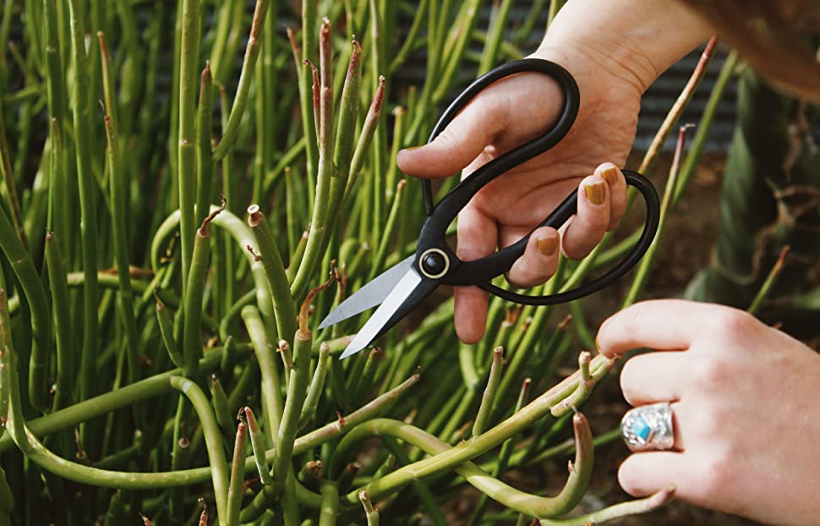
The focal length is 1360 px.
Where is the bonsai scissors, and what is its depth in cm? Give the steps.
Pixel: (484, 269)
Edge pixels: (342, 353), (578, 104)
Size in the image = √((578 − 342)² + (353 − 104)²) = 343 px
Physical size ≈ 18.5 cm
Distance = focal length × physical size ÷ size in the image = 1360 × 18.5 ÷ 343 = 73.4 cm
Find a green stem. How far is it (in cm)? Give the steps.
Pixel: (324, 172)
Edge pixels: (301, 299), (329, 23)
Size in the image = √((329 − 301)² + (299 − 23)²) = 277 px
Physical size ≈ 12.5 cm
Distance = focal length × physical size ÷ size in the image = 1360 × 12.5 ÷ 277 = 61.4 cm
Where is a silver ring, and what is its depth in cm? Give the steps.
Pixel: (648, 428)
Edge pixels: (621, 434), (671, 421)
Size in the image = √((671 − 621)² + (434 − 421)²) = 52 px
Physical size ≈ 2.3 cm
Distance = focal length × physical size ÷ size in the image = 1360 × 2.3 ÷ 52 = 60.2 cm
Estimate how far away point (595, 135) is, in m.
0.813
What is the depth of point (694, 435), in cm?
57.9
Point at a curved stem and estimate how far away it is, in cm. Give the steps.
Pixel: (482, 439)
Edge pixels: (350, 502), (611, 365)
Size in the image = √((611 − 350)² + (502 − 365)²) = 295 px
Physical size ≈ 13.8 cm
Distance = focal length × physical size ÷ size in the image = 1360 × 13.8 ÷ 295 = 63.6 cm
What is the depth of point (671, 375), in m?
0.594
